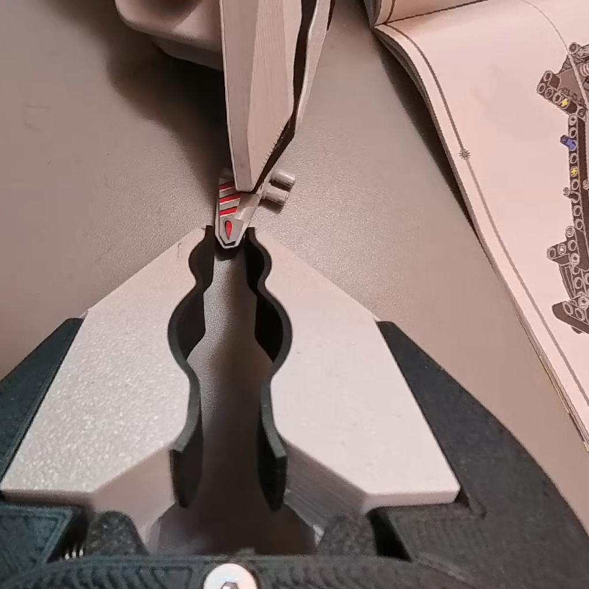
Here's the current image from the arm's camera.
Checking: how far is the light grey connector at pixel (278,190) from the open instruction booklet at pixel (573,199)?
0.111 meters
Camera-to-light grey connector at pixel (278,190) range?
0.157 meters
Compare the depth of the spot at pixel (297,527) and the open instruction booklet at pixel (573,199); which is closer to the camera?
The spot at pixel (297,527)
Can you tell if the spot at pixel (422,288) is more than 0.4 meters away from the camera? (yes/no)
No
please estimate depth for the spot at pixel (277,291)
0.103 meters
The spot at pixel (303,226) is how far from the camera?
0.161 meters
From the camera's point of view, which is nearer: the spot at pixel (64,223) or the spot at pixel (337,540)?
The spot at pixel (337,540)
